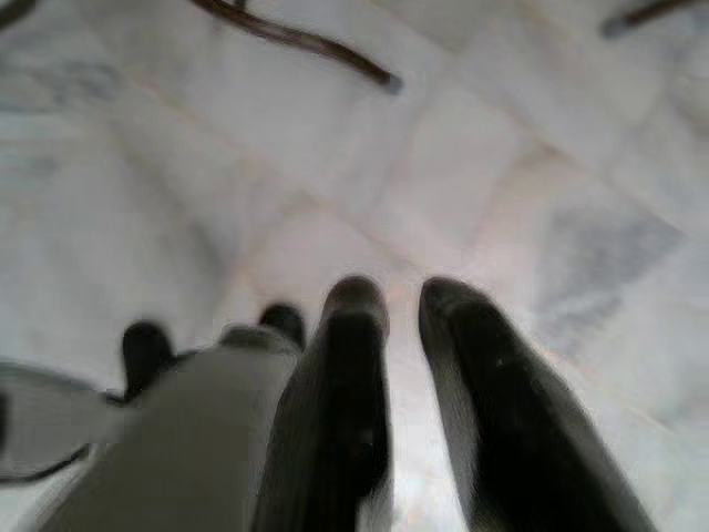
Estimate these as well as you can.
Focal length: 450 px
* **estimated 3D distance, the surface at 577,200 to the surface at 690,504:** 17.8 inches
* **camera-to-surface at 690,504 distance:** 24.5 inches
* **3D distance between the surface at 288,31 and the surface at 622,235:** 21.3 inches
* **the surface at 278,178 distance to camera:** 25.8 inches
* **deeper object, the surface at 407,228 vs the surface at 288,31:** the surface at 407,228
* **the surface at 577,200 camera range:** 25.6 inches
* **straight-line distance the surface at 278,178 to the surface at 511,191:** 13.5 inches
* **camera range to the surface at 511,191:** 25.7 inches
